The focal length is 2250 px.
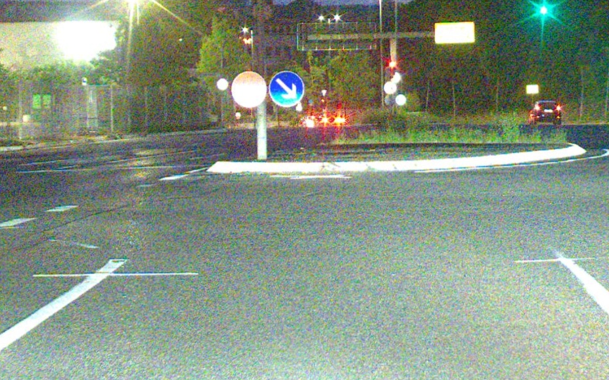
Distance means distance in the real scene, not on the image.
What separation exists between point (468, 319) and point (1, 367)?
3.58m

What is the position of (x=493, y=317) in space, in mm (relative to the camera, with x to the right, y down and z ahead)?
(1221, 818, 14508)

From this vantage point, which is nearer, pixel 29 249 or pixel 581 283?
pixel 581 283

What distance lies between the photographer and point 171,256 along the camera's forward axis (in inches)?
759

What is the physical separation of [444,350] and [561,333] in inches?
48.2

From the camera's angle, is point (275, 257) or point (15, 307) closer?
point (15, 307)

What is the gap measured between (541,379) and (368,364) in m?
1.05

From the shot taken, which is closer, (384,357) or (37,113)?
(384,357)

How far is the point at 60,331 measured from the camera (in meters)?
13.5

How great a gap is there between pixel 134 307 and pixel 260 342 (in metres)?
2.09

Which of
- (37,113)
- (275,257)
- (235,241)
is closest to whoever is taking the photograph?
(275,257)

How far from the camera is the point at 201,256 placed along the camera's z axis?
63.5 ft

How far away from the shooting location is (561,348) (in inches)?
506

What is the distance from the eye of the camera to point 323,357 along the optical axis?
12.3 meters

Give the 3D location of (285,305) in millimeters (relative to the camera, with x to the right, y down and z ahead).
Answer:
(-124, 768, 15085)

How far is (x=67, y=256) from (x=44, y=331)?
5970mm

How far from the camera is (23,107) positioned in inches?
2935

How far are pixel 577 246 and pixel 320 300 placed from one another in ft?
19.2

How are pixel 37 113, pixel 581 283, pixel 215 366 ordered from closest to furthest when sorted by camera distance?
pixel 215 366 < pixel 581 283 < pixel 37 113

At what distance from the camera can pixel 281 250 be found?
790 inches

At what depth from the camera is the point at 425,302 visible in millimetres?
15466

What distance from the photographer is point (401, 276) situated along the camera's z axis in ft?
57.2

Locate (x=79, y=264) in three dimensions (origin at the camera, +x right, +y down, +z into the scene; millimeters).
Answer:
(-1826, 598, 18383)
